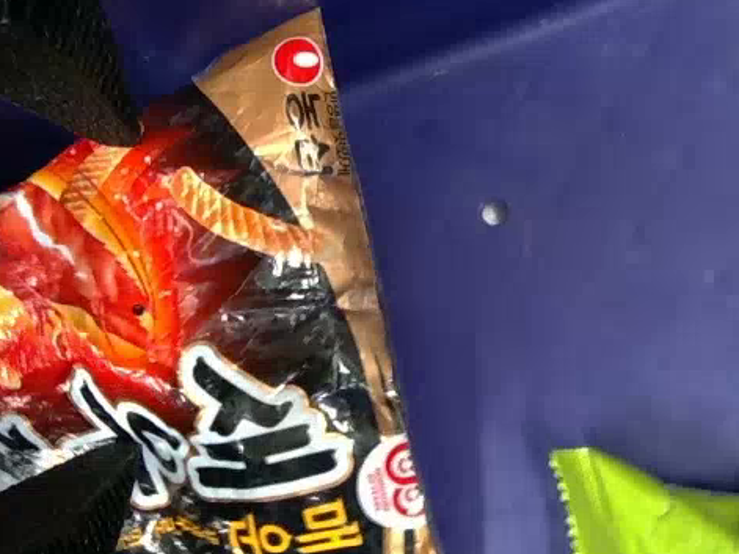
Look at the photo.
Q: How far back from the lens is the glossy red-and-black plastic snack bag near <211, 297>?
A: I'd say 16.8 cm.
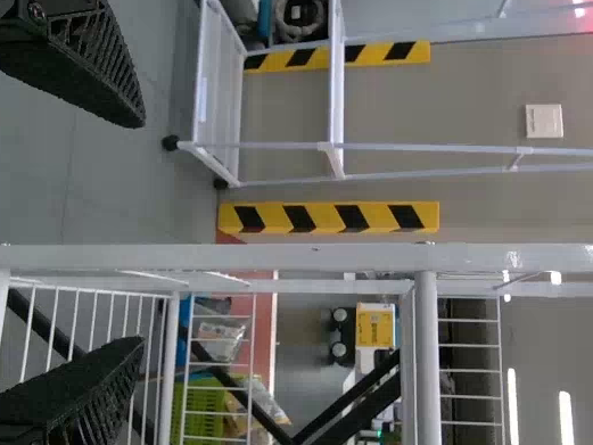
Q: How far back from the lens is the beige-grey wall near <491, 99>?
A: I'd say 154.0 cm.
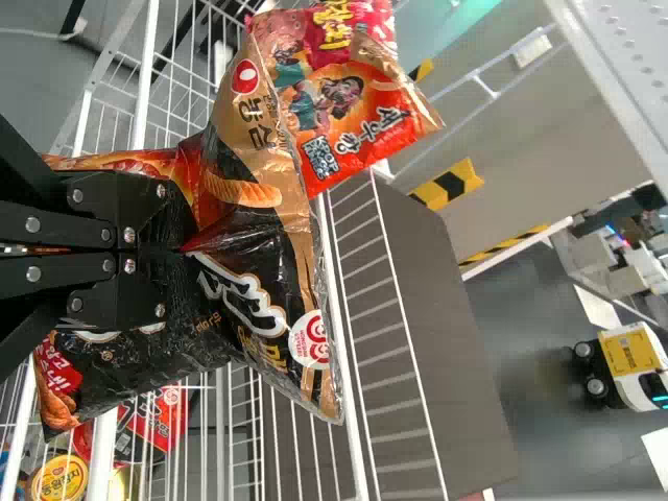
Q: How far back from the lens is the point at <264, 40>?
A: I'd say 56.9 cm.
